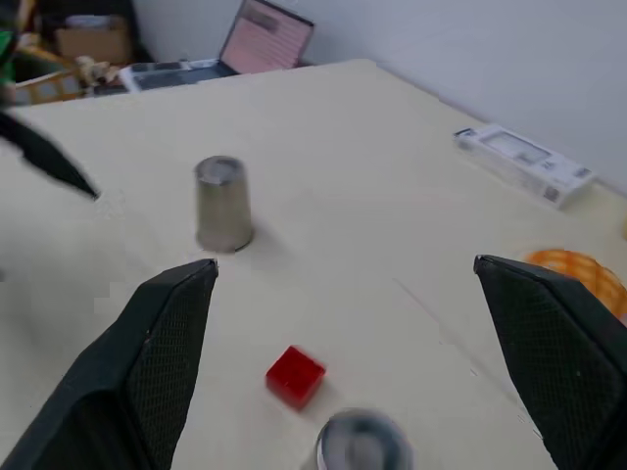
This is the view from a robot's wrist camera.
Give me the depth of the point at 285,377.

Relative to the camera, the point at 285,377 sits at a depth of 10.5in.

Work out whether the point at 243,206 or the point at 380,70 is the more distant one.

Comparing the point at 380,70 and the point at 243,206, the more distant object is the point at 380,70.

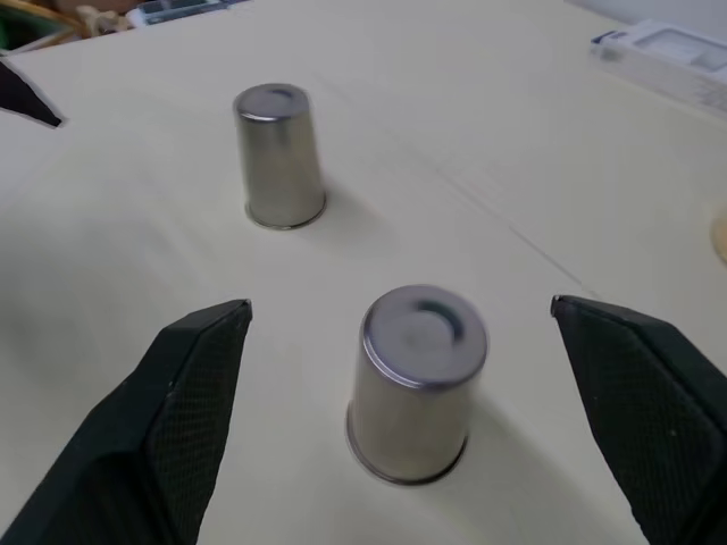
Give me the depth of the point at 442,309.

Relative to the camera, the point at 442,309 sits at a depth of 6.6in.

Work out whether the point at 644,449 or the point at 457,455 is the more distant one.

Comparing the point at 457,455 and the point at 644,449, the more distant object is the point at 457,455.

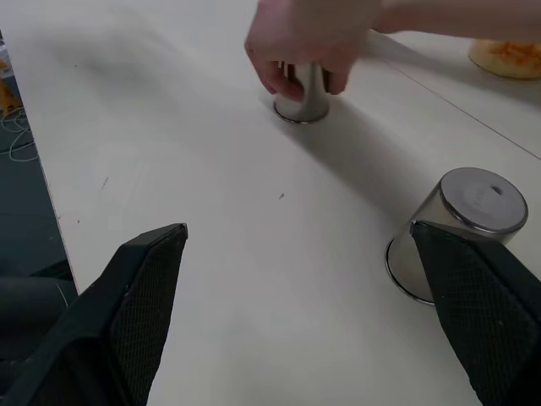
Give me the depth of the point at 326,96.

Relative to the camera, the point at 326,96 sits at a depth of 12.8in.

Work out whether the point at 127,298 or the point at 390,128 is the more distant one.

Comparing the point at 390,128 and the point at 127,298, the more distant object is the point at 390,128.

